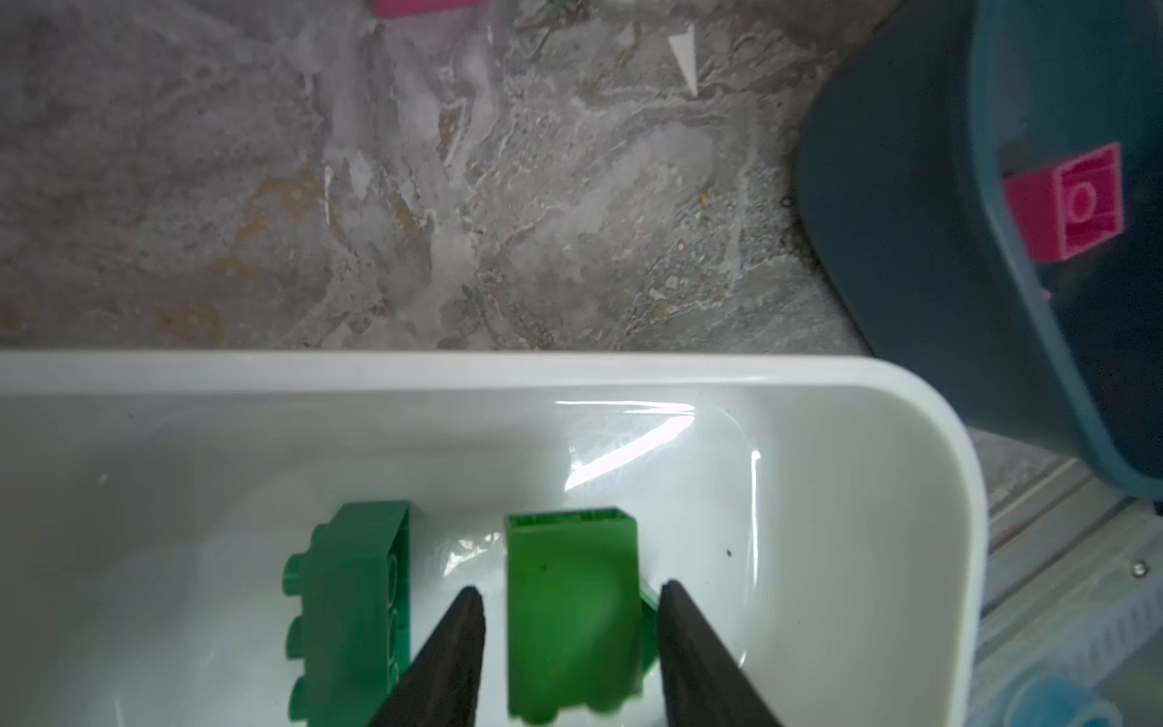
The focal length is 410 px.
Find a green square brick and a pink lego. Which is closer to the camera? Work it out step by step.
Green square brick: at (575, 601), depth: about 8.8 cm
Pink lego: at (1043, 200), depth: about 15.0 cm
Compare the depths: 8.8 < 15.0
Answer: green square brick
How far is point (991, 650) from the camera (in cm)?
20.6
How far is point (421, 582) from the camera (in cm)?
13.3
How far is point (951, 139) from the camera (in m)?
0.089
